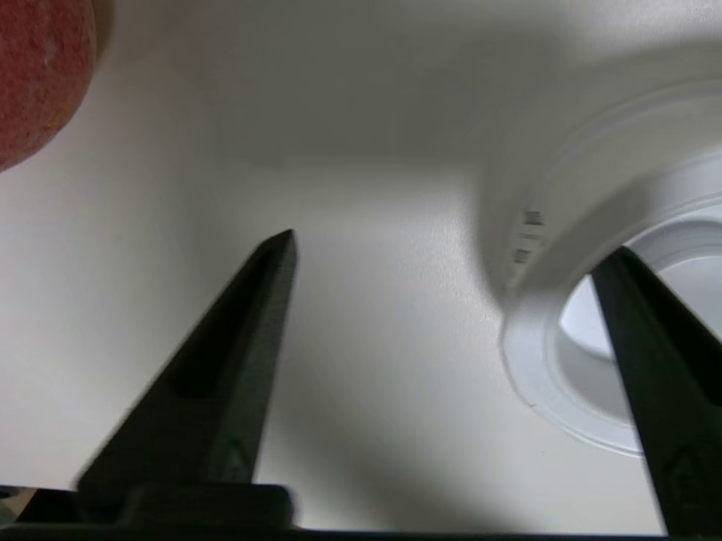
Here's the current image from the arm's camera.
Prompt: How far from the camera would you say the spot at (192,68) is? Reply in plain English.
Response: 136 mm.

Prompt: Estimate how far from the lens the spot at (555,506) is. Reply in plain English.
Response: It's about 225 mm away.

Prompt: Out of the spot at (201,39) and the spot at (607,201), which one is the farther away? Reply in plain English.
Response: That would be the spot at (201,39).

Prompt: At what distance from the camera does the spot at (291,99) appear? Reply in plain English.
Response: Looks like 136 mm.

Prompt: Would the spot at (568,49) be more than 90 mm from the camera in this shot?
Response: yes

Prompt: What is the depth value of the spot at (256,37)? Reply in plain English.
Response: Somewhere near 128 mm.

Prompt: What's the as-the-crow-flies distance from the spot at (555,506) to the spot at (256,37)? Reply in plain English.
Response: Somewhere around 232 mm.

